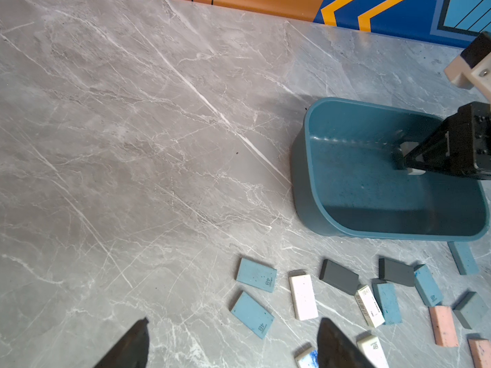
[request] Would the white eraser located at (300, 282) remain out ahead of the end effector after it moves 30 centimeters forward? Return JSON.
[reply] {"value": false}
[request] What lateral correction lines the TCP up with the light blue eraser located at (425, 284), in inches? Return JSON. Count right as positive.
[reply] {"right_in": 9.8}
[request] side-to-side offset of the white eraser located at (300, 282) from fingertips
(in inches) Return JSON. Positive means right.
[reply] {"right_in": 3.0}
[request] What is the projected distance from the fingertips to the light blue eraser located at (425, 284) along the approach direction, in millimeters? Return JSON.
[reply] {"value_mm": 160}
